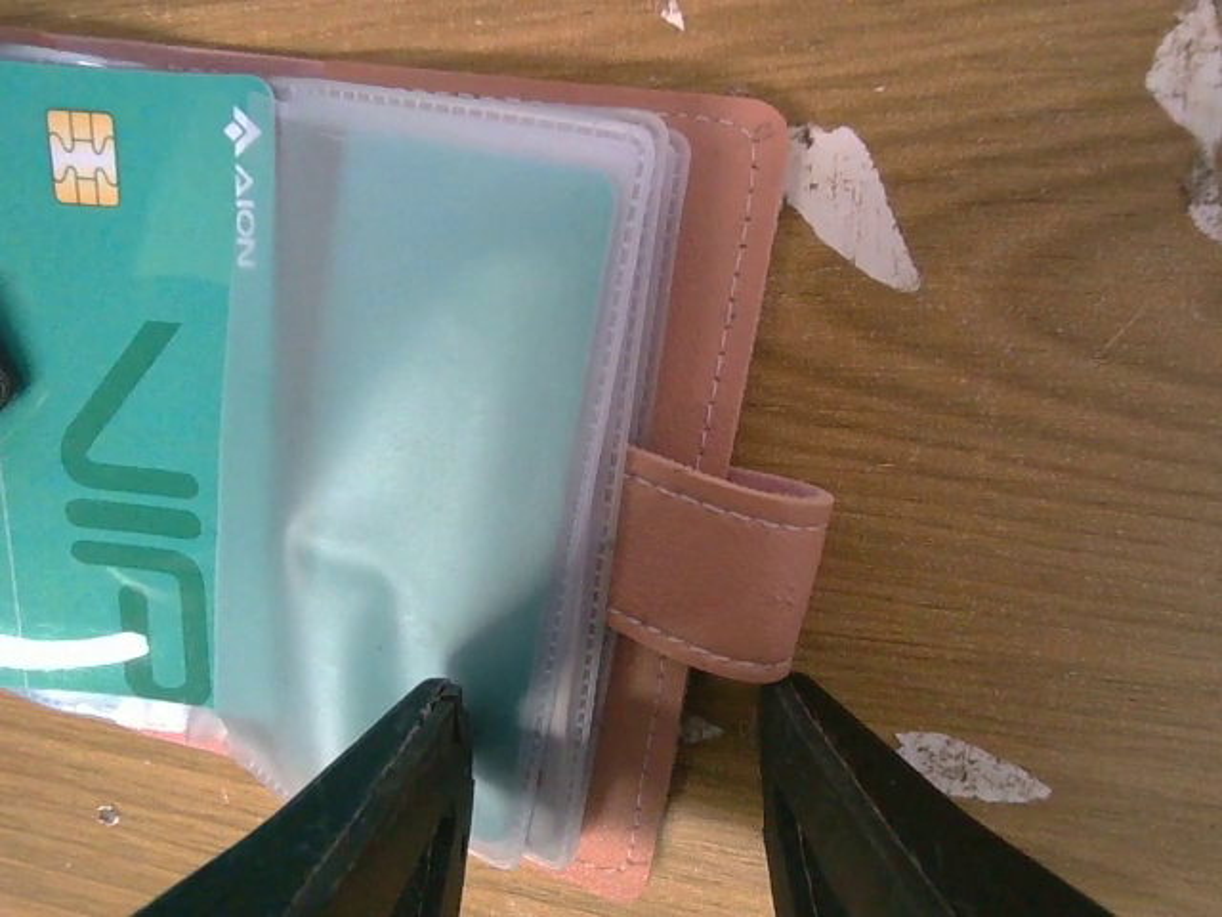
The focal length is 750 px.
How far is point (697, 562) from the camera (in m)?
0.082
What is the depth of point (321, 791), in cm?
6.5
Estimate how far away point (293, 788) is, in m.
0.111
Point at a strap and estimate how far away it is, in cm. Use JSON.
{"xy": [715, 553], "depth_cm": 8.1}
